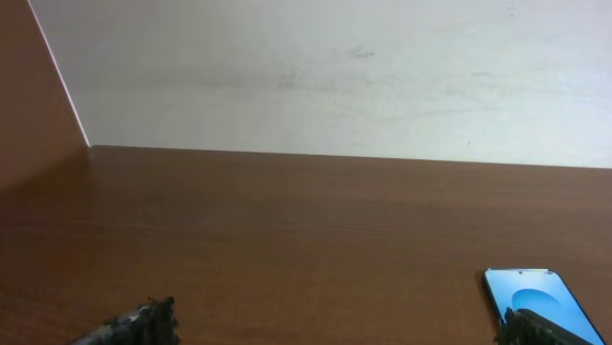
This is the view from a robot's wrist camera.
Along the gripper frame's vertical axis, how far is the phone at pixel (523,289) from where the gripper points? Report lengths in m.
down by 0.148 m
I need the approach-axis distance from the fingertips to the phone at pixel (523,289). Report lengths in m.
about 0.188 m
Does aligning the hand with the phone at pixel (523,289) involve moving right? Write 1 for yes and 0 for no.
1
